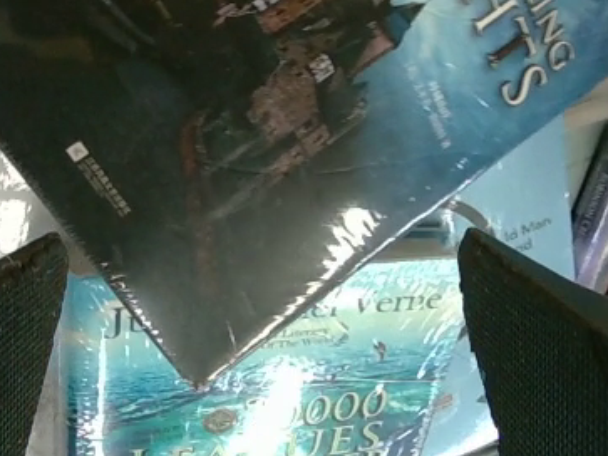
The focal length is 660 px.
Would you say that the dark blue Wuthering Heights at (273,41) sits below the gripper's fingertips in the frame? no
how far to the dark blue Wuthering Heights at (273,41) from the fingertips 5.9 centimeters
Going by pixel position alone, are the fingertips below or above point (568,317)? above
